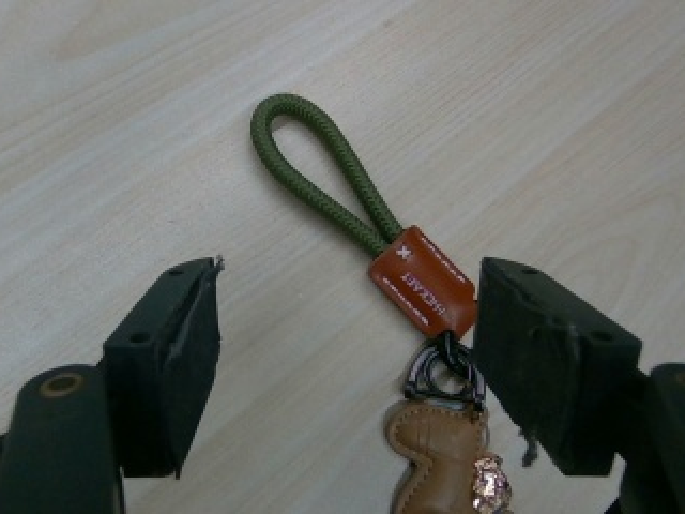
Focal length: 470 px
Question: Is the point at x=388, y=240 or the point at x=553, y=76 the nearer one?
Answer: point at x=388, y=240

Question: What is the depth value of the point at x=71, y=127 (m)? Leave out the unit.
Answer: 0.150

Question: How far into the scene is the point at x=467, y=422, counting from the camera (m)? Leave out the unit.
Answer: 0.157

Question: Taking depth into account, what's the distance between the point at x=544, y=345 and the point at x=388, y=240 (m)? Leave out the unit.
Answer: 0.084

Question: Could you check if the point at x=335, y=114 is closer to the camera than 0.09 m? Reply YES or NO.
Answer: NO.

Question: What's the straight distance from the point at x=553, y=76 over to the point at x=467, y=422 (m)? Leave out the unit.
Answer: 0.141

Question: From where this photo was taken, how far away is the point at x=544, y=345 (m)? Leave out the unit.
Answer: 0.080

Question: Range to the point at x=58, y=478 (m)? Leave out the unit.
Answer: 0.049

